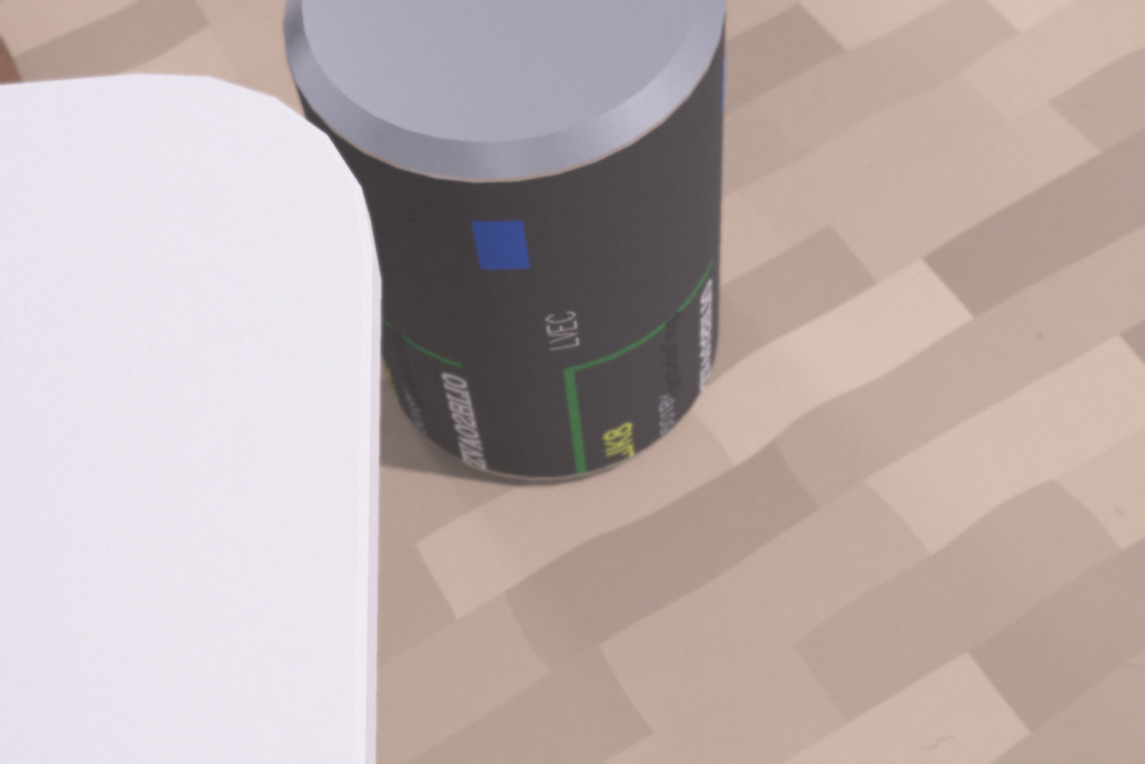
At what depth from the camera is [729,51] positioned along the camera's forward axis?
0.406 meters

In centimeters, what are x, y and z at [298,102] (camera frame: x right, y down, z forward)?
(-6.8, -6.9, 40.6)

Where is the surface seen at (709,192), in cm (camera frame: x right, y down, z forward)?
(2.5, -3.4, 29.6)

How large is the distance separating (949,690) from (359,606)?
18.1cm

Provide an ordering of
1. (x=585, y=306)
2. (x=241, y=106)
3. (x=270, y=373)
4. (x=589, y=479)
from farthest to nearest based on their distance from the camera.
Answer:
(x=589, y=479), (x=585, y=306), (x=241, y=106), (x=270, y=373)

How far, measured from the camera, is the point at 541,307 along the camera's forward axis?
0.288 metres

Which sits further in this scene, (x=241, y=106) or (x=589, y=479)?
(x=589, y=479)

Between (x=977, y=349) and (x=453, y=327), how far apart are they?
125mm

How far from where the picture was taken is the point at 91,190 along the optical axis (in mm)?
199

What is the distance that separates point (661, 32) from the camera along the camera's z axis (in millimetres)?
264

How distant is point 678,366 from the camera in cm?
32.9

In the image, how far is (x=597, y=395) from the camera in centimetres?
31.8

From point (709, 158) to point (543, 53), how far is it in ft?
0.131

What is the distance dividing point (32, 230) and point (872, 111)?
9.58 inches

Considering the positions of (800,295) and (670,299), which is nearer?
(670,299)

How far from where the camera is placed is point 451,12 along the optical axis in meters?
0.269

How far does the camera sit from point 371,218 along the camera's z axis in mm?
280

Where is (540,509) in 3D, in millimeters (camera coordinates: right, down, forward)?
(-7, 27, 345)

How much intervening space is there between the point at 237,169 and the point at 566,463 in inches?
5.91

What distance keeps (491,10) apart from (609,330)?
63 mm

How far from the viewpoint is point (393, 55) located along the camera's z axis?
0.265 meters

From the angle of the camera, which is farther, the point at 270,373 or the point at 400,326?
the point at 400,326

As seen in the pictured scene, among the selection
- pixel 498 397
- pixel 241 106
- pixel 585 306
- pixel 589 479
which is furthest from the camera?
pixel 589 479
